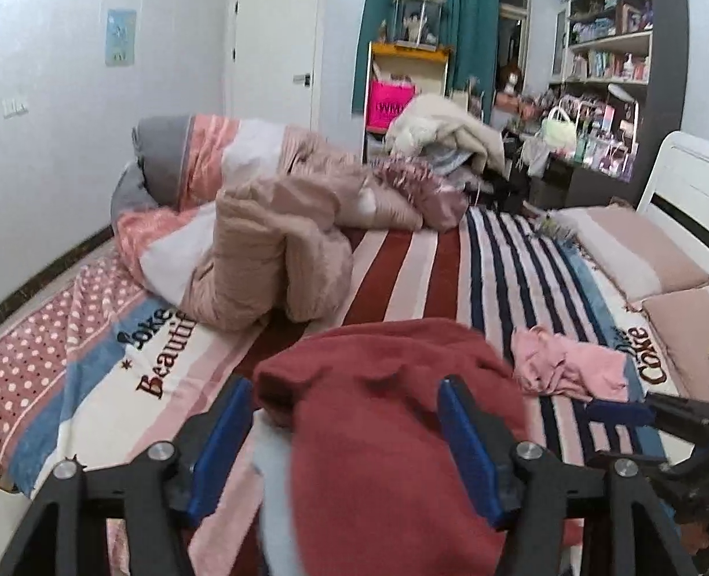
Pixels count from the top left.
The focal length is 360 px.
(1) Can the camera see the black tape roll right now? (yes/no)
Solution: No.
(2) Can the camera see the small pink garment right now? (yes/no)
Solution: Yes.
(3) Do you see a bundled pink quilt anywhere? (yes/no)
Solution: Yes.
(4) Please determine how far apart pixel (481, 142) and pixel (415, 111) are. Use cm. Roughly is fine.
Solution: Around 40 centimeters.
